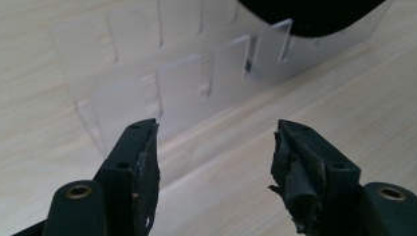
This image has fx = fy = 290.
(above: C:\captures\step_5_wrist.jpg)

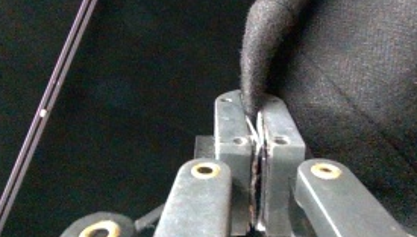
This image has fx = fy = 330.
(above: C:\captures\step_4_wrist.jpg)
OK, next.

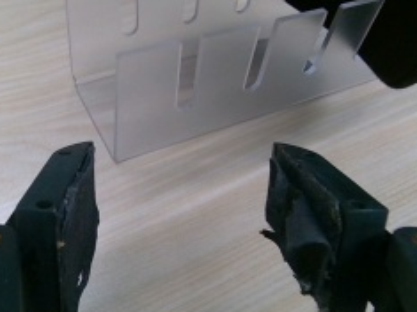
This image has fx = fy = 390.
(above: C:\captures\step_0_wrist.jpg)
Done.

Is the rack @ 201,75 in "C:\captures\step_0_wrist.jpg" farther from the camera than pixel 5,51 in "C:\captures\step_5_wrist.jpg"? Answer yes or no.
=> No
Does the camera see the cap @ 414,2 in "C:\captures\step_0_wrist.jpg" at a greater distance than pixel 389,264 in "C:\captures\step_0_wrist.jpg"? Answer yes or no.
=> Yes
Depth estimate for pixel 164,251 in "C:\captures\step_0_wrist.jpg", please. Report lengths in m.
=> About 0.173 meters
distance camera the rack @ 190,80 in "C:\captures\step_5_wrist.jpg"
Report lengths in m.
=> About 0.184 meters
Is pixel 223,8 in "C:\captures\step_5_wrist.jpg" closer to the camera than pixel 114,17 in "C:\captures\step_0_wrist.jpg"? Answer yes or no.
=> No
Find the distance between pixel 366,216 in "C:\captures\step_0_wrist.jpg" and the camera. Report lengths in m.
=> About 0.076 meters
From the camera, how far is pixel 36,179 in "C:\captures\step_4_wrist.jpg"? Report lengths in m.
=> About 1.171 meters
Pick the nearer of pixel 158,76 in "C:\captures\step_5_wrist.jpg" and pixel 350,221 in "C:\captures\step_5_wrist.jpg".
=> Pixel 350,221 in "C:\captures\step_5_wrist.jpg"
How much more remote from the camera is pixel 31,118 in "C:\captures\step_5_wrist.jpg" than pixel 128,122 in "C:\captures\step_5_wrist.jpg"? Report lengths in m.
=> About 0.044 meters
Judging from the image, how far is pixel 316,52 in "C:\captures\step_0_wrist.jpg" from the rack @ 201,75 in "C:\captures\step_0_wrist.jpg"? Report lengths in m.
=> About 0.073 meters
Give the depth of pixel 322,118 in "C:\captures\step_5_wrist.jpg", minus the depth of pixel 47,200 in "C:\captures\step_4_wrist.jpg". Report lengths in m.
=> -0.956 meters
